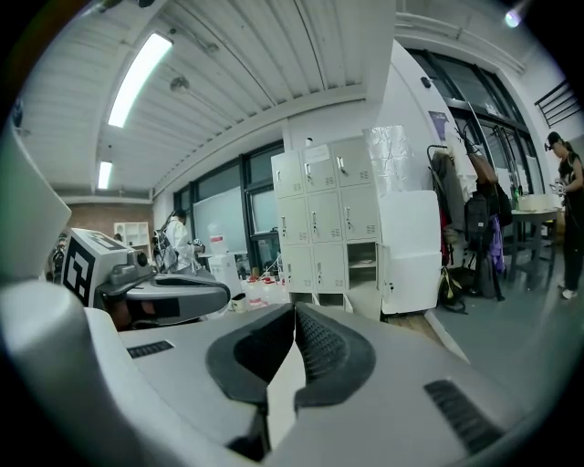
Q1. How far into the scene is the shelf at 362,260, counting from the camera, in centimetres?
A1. 131.4

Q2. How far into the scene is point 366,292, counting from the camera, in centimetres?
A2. 113.7

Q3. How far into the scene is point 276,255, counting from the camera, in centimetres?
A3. 238.6

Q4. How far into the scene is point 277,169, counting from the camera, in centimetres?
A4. 133.2

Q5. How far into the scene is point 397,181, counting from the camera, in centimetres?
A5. 102.7

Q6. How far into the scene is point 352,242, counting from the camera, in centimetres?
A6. 113.9

